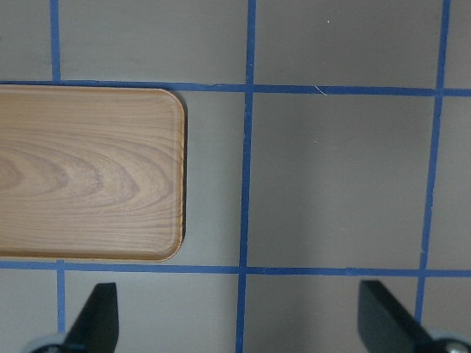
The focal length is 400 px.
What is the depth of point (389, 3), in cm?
49.0
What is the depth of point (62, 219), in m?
0.518
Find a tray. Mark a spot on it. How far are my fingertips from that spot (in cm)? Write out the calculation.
Where the fingertips would meet: pixel (235, 291), depth ≈ 16.0 cm
Tray: pixel (55, 171), depth ≈ 51.0 cm
Ahead = object depth − fingertip depth = 51.0 − 16.0 = 35.0 cm
Right of the fingertips ≈ -20.5 cm
Down from the fingertips ≈ -2.9 cm
Total distance = √(ahead² + right² + down²) = √(35.0² + (-20.5)² + (-2.9)²) = 40.7 cm
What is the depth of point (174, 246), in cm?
52.1
